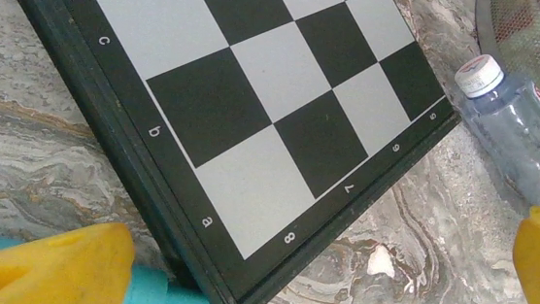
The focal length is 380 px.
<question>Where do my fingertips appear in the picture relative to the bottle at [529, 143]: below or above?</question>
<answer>Below</answer>
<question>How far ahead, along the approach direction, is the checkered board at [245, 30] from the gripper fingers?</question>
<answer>104 millimeters</answer>
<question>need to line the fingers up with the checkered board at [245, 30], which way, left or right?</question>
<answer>Left</answer>
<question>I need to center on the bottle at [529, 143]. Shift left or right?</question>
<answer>Right</answer>
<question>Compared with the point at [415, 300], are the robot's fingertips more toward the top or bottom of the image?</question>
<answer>Top</answer>
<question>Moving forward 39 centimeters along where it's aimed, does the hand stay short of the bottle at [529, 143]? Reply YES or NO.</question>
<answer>NO</answer>
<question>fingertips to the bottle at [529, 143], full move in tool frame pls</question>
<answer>Right: 162 millimeters, down: 84 millimeters, forward: 182 millimeters</answer>
